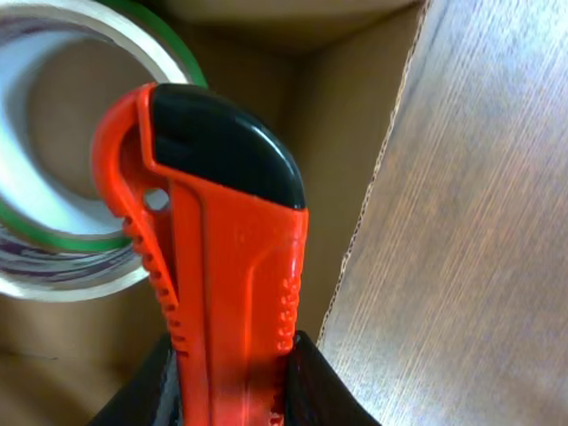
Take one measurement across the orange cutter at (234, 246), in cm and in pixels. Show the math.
Real span ~ 3.1 cm
Edge pixels: (151, 277), (306, 220)
Span in pixels = sqrt((306 - 151)**2 + (277 - 220)**2) = 165 px
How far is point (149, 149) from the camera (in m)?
0.066
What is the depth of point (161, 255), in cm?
7.3
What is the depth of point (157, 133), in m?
0.066
